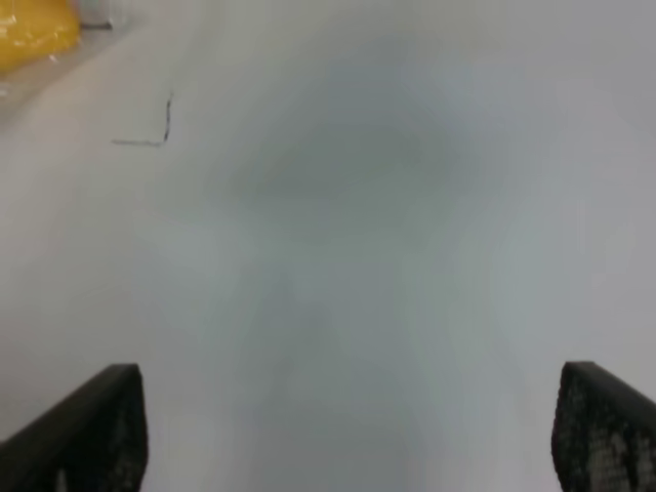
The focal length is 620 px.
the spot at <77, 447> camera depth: 4 in
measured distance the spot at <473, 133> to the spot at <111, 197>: 9 in
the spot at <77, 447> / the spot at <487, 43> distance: 15 in
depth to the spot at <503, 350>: 13 in
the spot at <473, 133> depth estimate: 15 in
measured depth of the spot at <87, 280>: 14 in
